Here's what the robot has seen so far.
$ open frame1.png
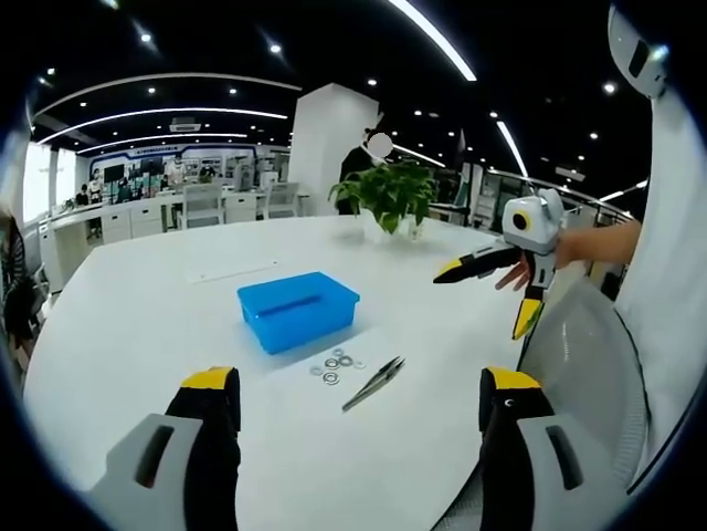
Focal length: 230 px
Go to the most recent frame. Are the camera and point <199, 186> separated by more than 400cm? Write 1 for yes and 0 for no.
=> 0
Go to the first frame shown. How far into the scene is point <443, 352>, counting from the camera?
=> 32.9cm
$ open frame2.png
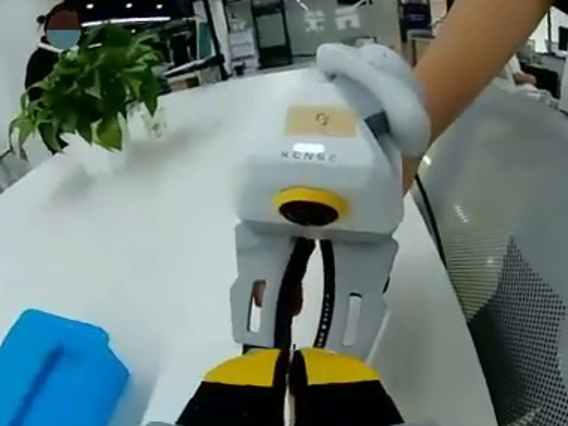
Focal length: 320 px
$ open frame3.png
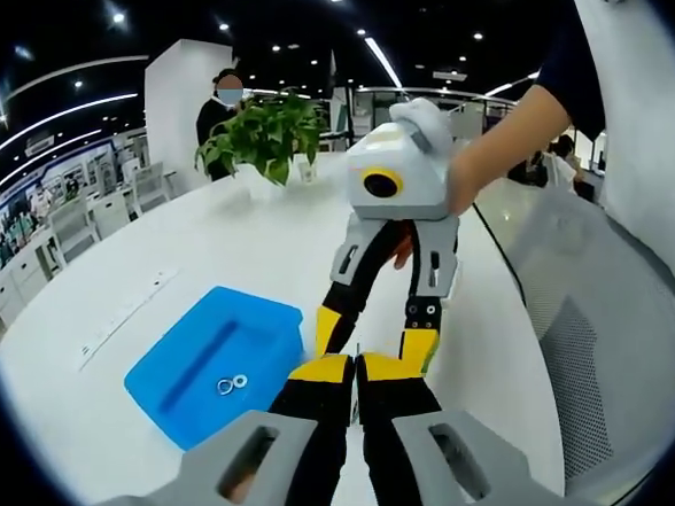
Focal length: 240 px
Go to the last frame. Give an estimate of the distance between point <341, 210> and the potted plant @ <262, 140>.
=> 28.5cm
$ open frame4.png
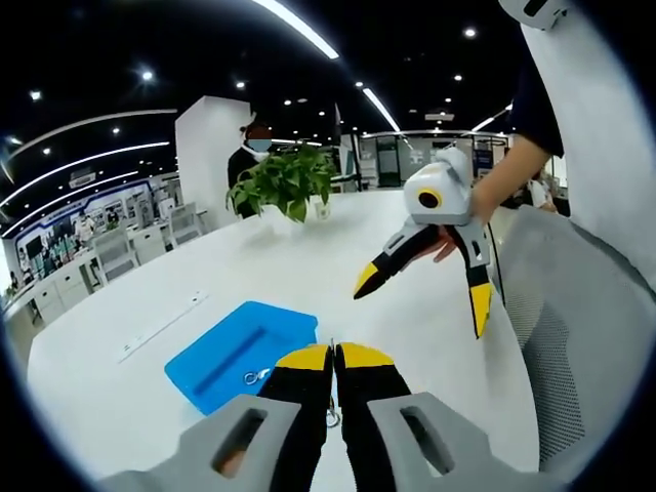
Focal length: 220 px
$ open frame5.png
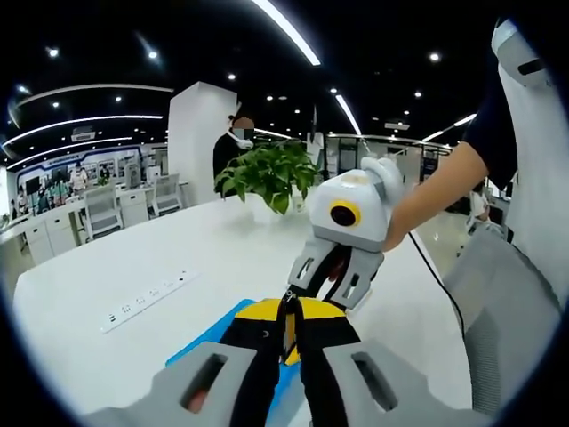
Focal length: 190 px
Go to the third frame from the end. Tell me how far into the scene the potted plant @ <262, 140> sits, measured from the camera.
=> 57.0cm
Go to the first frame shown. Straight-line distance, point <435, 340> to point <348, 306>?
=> 15.5cm
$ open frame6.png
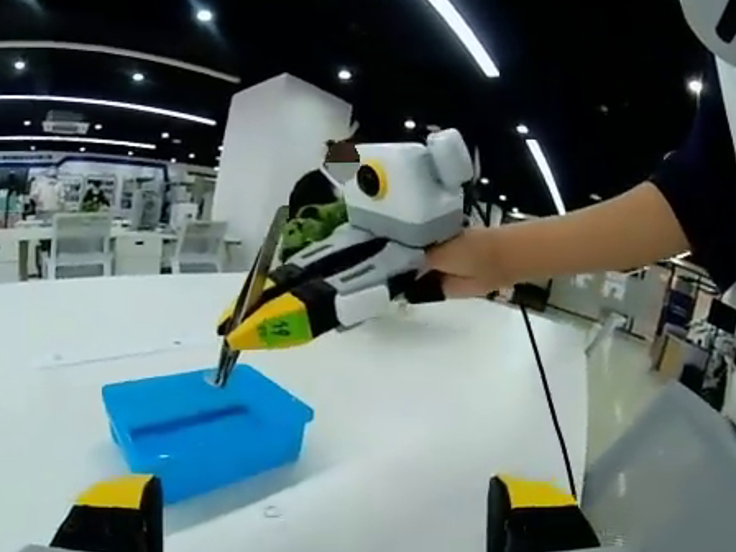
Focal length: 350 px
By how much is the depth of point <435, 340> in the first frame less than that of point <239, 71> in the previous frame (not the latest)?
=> 228.7cm
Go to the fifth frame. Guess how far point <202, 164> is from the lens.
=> 282.6cm
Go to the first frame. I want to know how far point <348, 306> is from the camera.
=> 35.9cm
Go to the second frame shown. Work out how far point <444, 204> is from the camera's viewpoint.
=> 34.5cm
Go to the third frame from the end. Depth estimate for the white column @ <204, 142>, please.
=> 250.6cm
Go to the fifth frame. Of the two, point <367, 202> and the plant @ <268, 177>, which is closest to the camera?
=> point <367, 202>
